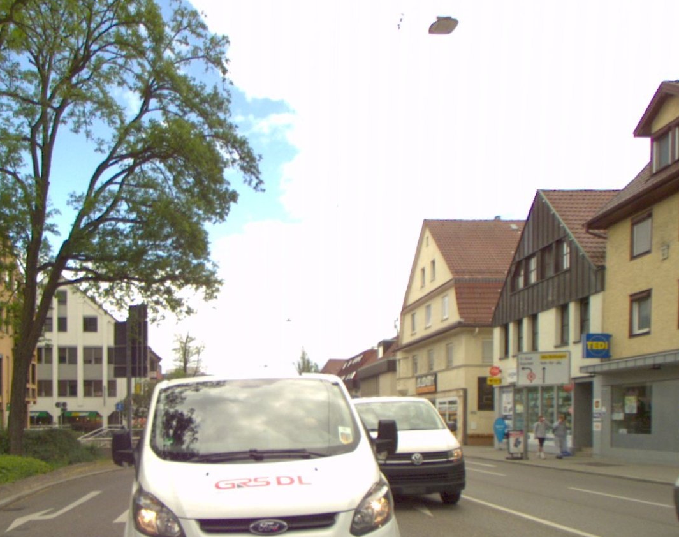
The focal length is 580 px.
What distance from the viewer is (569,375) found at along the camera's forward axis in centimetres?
2226

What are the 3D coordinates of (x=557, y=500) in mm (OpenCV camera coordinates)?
(4141, 4486, 11406)

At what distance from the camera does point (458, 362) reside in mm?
36946

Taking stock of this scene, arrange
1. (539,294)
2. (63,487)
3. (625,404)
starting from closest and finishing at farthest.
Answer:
(63,487) < (625,404) < (539,294)

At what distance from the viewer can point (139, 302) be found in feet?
65.9

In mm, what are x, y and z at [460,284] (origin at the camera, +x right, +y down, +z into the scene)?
(6784, 1240, 37576)

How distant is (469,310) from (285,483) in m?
34.0

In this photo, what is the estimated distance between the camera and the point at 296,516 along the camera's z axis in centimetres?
332

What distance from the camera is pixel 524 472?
60.2 feet

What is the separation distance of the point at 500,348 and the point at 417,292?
14.5 m

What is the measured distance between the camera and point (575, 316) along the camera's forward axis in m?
25.7

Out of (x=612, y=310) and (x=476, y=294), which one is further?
(x=476, y=294)

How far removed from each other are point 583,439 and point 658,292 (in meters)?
6.62

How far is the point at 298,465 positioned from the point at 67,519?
7.62m

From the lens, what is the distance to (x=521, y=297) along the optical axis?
30.1 m

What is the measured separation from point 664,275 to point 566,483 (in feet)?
30.3

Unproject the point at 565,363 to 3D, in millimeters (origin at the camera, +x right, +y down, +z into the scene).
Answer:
(7798, 3578, 22418)

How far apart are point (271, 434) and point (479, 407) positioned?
31939 millimetres

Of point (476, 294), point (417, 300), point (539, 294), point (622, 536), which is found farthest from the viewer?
point (417, 300)

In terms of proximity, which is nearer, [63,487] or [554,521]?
[554,521]

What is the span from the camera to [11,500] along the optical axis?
10561 millimetres

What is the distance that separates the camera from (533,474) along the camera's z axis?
17596 millimetres

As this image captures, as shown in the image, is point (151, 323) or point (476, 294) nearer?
point (151, 323)
